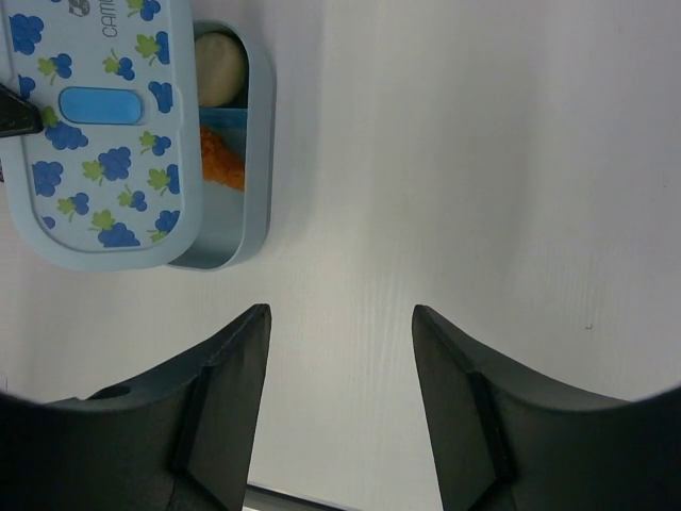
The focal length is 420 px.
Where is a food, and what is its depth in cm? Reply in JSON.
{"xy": [220, 59], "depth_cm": 30.3}
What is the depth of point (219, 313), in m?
0.376
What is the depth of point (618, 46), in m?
0.268
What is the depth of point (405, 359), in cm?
33.2
